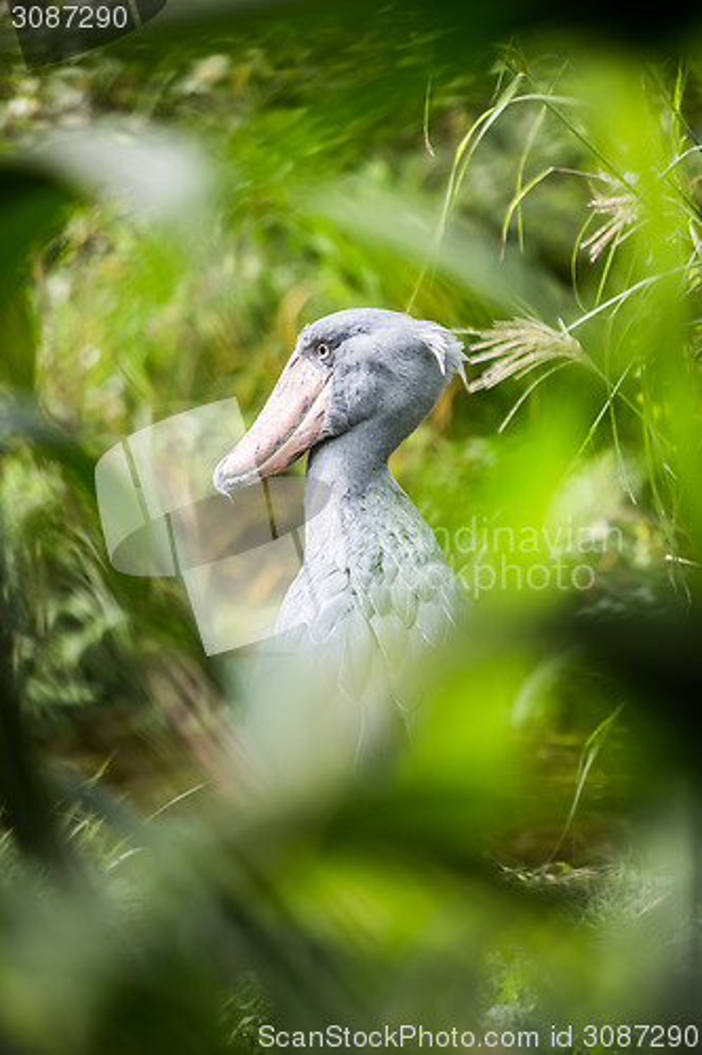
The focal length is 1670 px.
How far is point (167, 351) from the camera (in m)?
2.42
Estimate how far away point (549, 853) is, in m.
2.13
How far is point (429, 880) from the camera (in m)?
1.65
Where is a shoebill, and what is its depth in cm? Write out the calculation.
Position in the image: (359, 494)
Edges: (351, 313), (367, 693)
Size in the image = √((367 − 351)² + (693 − 313)²) = 380 px
True size ≈ 50.0 cm
Distance = focal length × true size / size in the image = 1670 × 50.0 / 380 = 219.7 cm
